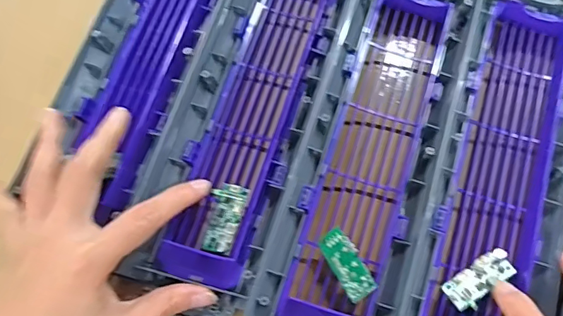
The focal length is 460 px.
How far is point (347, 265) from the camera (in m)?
0.27
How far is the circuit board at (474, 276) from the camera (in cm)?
27.0
